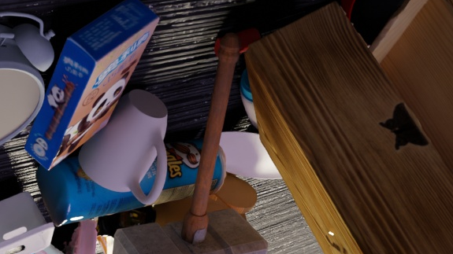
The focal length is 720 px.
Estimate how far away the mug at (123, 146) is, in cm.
72.2
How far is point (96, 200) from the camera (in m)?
0.788
